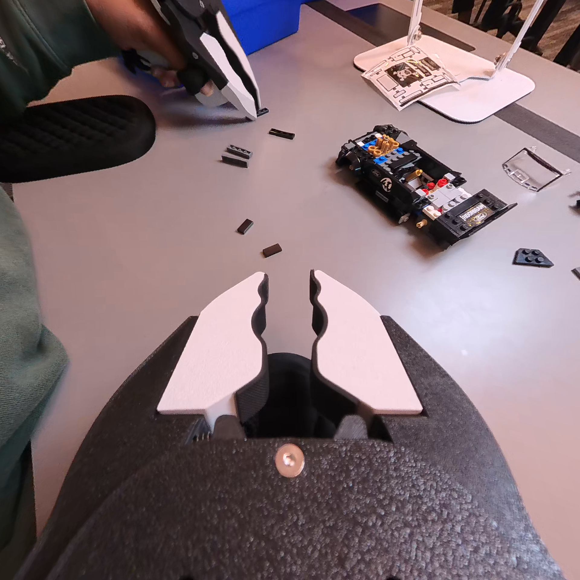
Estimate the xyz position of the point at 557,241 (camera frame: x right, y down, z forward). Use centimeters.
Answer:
(24.8, -4.5, 22.5)

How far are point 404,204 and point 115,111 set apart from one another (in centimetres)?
35.6

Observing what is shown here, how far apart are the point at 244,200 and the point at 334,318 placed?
202mm

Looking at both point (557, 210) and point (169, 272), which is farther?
point (557, 210)

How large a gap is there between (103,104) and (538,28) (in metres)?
2.143

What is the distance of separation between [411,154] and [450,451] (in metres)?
0.267

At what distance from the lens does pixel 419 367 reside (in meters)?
0.074

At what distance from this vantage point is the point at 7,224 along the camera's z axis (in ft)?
0.705

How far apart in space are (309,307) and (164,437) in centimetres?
14.9

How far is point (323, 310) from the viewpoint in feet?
0.318

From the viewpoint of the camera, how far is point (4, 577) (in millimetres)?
128

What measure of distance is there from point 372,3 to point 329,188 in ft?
1.827

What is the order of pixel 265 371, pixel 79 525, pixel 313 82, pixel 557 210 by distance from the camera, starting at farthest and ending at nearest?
1. pixel 313 82
2. pixel 557 210
3. pixel 265 371
4. pixel 79 525

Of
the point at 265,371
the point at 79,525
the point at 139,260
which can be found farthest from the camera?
the point at 139,260

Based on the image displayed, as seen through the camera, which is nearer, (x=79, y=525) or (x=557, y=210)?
(x=79, y=525)

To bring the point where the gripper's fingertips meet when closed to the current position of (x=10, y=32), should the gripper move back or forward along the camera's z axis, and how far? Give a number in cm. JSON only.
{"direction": "forward", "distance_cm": 8.5}

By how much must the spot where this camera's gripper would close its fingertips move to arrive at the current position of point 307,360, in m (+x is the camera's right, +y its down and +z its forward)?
(0.013, 0.058, 0.026)

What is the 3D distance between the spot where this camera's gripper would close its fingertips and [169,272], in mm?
129

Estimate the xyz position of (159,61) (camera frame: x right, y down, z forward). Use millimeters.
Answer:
(-143, -250, 267)

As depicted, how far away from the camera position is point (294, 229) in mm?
235

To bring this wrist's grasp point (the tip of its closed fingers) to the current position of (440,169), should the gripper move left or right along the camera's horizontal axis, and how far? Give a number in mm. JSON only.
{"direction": "right", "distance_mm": 147}

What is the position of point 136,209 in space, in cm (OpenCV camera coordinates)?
(-15.7, -8.2, 25.0)

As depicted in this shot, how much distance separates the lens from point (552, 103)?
12.96 inches

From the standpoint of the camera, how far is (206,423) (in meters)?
0.063

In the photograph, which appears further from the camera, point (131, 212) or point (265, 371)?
point (131, 212)

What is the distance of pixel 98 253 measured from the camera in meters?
0.225

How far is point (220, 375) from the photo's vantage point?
0.235ft
